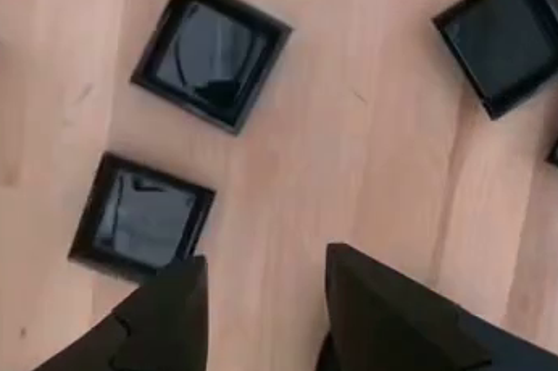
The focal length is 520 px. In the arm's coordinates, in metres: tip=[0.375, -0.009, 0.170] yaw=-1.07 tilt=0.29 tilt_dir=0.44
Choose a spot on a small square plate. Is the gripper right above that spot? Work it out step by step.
Small square plate: pixel (141, 223)
Where the gripper would land: (226, 188)
Error right in the picture ≈ -0.045 m
Error up in the picture ≈ -0.018 m
Picture right, in the arm's axes = (cos(yaw), sin(yaw)) = (cos(-1.07), sin(-1.07)) = (0.480, -0.877)
Picture up, in the arm's axes = (-sin(yaw), cos(yaw)) = (0.877, 0.480)
Move = error right × picture right + error up × picture up = -0.045 × (0.480, -0.877) + (-0.018) × (0.877, 0.480) = (-0.037, 0.031) m
Goal = tip + move = (0.375, -0.009) + (-0.037, 0.031) = (0.338, 0.022) m
Distance to move = √((-0.037)² + 0.031²) = 0.048 m
Lined up (within 0.02 m)? 0.048 ≥ 0.02, so no
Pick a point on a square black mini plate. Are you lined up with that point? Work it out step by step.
Square black mini plate: pixel (515, 36)
Where the gripper would land: (226, 188)
Error right in the picture ≈ 0.145 m
Error up in the picture ≈ 0.078 m
Picture right, in the arm's axes = (cos(yaw), sin(yaw)) = (cos(-1.07), sin(-1.07)) = (0.480, -0.877)
Picture up, in the arm's axes = (-sin(yaw), cos(yaw)) = (0.877, 0.480)
Move = error right × picture right + error up × picture up = 0.145 × (0.480, -0.877) + 0.078 × (0.877, 0.480) = (0.138, -0.090) m
Goal = tip + move = (0.375, -0.009) + (0.138, -0.090) = (0.513, -0.099) m
Distance to move = √(0.138² + (-0.090)²) = 0.165 m
Lined up (within 0.02 m)? 0.165 ≥ 0.02, so no
